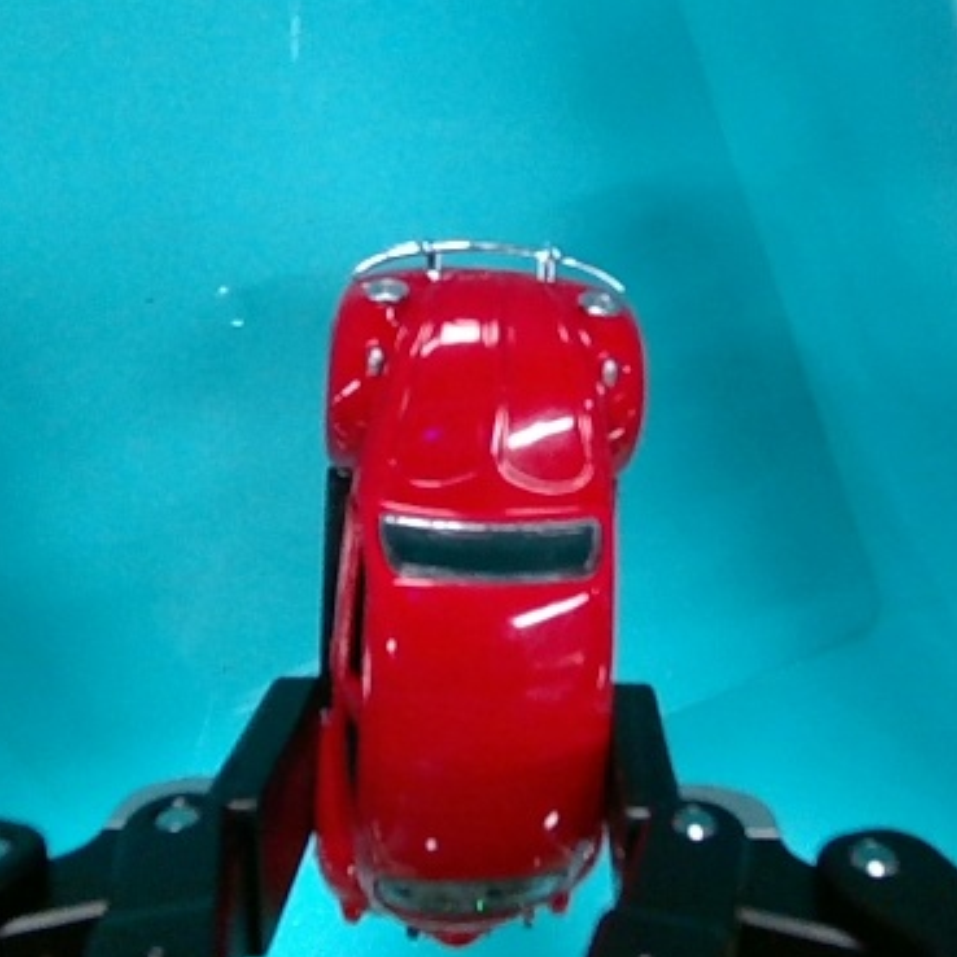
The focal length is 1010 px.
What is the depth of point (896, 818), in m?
0.186
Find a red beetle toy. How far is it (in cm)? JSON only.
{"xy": [483, 413], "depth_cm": 13.2}
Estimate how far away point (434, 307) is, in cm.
13.6
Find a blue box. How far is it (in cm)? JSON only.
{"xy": [68, 110], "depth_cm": 16.0}
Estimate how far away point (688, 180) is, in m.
0.174
